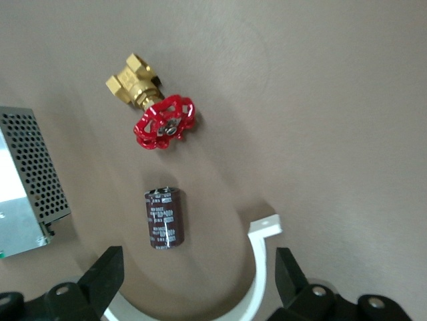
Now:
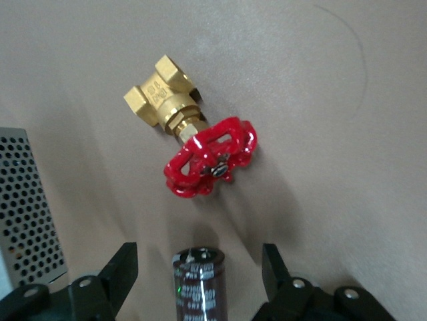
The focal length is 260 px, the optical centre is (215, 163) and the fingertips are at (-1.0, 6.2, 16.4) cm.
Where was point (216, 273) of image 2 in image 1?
[174, 199]
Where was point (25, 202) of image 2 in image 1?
[37, 162]
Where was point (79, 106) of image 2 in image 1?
[73, 90]
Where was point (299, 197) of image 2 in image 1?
[230, 149]
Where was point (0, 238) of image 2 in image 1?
[24, 184]
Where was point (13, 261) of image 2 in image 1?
[34, 200]
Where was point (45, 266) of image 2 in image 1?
[55, 207]
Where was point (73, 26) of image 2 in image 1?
[65, 30]
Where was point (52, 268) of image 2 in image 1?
[60, 209]
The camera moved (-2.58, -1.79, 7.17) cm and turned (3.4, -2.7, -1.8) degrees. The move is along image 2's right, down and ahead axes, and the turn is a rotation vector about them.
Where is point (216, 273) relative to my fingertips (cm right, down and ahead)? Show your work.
In image 1: (174, 199)
Lens distortion: small
With the camera's turn undone = (174, 199) rotated by (-3.4, 2.7, 1.8) degrees = (185, 213)
Shift in y = 213 − 273 = -60 px
Pixels from centre = 213 − 163 = 50 px
Depth = (focal length × move down − pixels from centre × move ahead) / shift = (260 × (-1.79) − 50 × 7.17) / (-60) = (-465.4 − 358.5) / (-60) = -823.9 / (-60) = 13.7 cm
Right of the camera = (x − centre x) × depth / focal length = (216 − 215) × 13.7 / 260 = 0.1 cm
Down from the camera = (y − centre y) × depth / focal length = (273 − 163) × 13.7 / 260 = 5.8 cm
Offset = (right, down, depth) − fingertips = (0.1, 5.8, 13.7) − (-1.0, 6.2, 16.4) = (1.1, -0.4, -2.7) cm
Between the fingers? maybe
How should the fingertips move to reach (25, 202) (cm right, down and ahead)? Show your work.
In image 1: (37, 162)
Lens distortion: small
With the camera's turn undone = (37, 162) rotated by (-3.4, 2.7, 1.8) degrees = (54, 172)
Shift in y = 172 − 202 = -30 px
Pixels from centre = 172 − 163 = 9 px
Depth = (focal length × move down − pixels from centre × move ahead) / shift = (260 × (-1.79) − 9 × 7.17) / (-30) = (-465.4 − 64.53) / (-30) = -529.93 / (-30) = 17.7 cm
Right of the camera ≈ -13.2 cm
Down from the camera ≈ 2.7 cm
Offset = (right, down, depth) − fingertips = (-13.2, 2.7, 17.7) − (-1.0, 6.2, 16.4) = (-12.2, -3.5, 1.3) cm
Between the fingers? no
